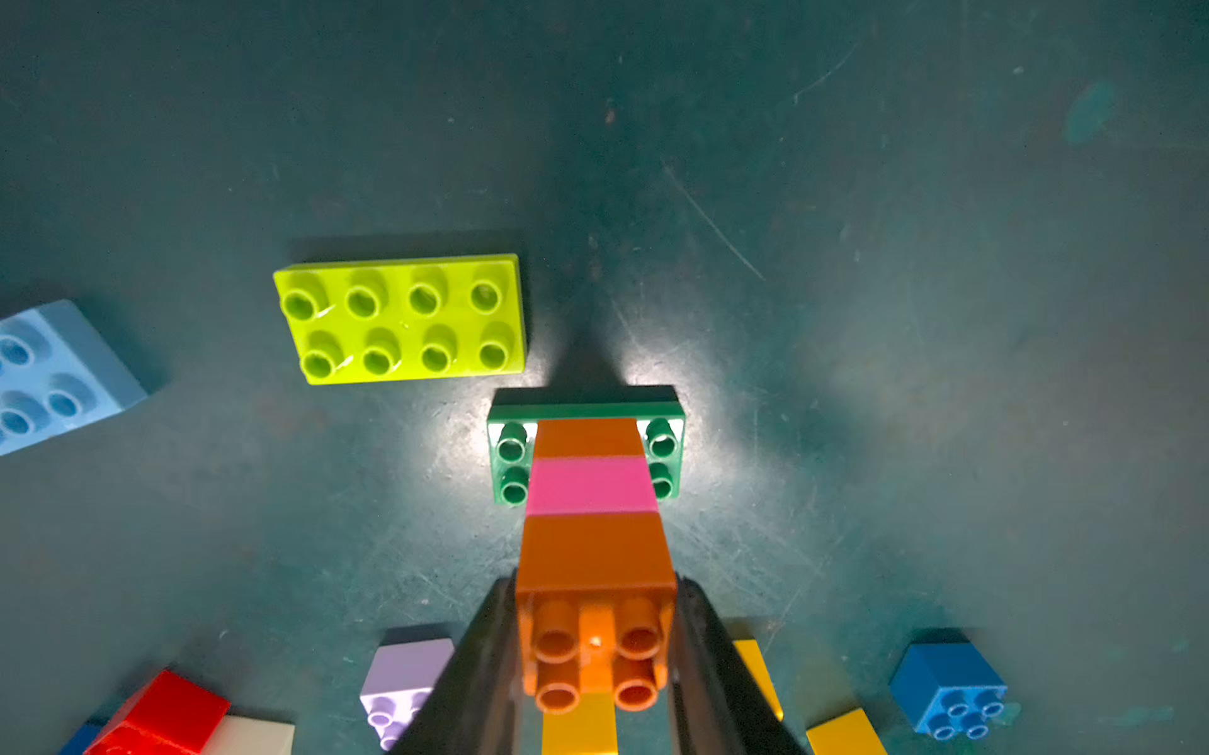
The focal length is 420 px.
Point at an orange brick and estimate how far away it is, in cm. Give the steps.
Location: (568, 438)
Endpoints: (535, 439), (641, 438)
Size in the image = sqrt((641 - 535)^2 + (439 - 438)^2) = 106 px
Physical size ≈ 2.9 cm
Distance from the camera = focal length * physical size / size in the image = 420 * 2.9 / 106 = 11.5 cm
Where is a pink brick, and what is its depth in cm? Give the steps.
Location: (606, 483)
Endpoints: (529, 487), (651, 484)
Size in the image = sqrt((651 - 529)^2 + (487 - 484)^2) = 122 px
Physical size ≈ 2.9 cm
Distance from the camera = focal length * physical size / size in the image = 420 * 2.9 / 122 = 10.0 cm
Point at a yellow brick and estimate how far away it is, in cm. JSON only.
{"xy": [581, 732], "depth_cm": 17.9}
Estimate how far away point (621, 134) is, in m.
0.103
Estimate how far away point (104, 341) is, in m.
0.118
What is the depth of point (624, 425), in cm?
12.3
